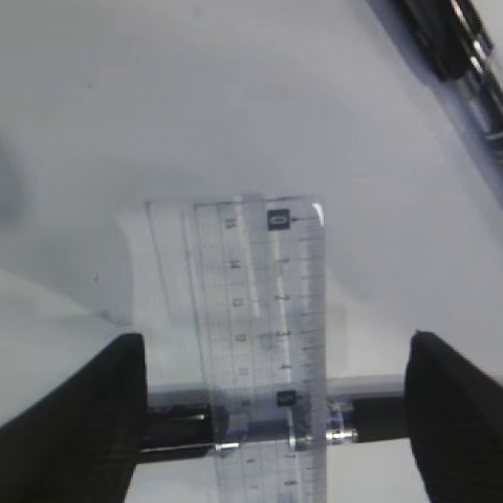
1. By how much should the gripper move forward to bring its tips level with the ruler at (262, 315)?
23 millimetres
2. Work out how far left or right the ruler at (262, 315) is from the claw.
left: 4 millimetres
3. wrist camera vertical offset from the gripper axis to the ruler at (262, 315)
up: 1 millimetre
